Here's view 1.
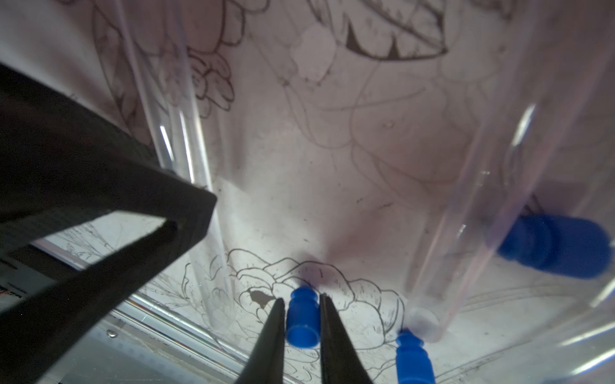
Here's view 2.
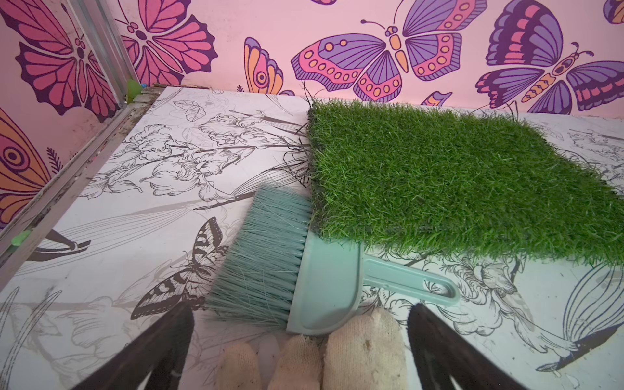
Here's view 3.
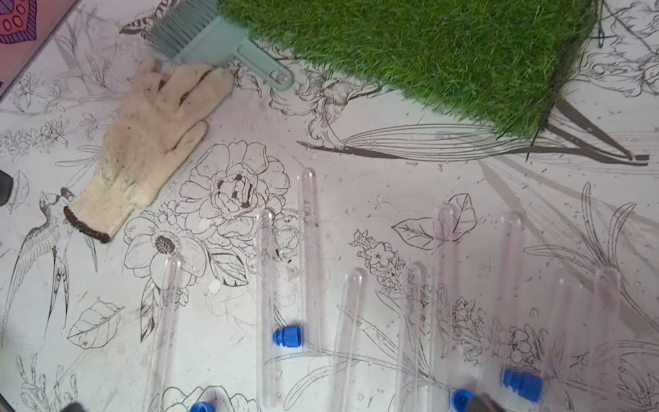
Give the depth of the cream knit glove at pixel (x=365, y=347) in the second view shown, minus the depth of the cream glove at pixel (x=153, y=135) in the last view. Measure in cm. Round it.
-24 cm.

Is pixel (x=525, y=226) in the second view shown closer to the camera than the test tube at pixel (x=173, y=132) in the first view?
No.

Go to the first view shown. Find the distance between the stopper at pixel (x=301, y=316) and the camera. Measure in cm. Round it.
Roughly 9 cm.

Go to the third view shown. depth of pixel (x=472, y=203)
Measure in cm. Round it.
Roughly 33 cm.

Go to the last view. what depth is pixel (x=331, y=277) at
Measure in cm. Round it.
Roughly 33 cm.

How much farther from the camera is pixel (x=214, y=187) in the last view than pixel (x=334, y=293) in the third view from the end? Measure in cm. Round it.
27 cm.

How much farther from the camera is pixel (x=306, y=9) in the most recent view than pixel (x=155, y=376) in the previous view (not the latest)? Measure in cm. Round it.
31 cm.

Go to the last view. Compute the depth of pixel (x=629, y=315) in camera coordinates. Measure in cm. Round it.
Roughly 30 cm.

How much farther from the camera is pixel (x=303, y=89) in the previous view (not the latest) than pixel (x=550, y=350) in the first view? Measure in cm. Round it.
33 cm.

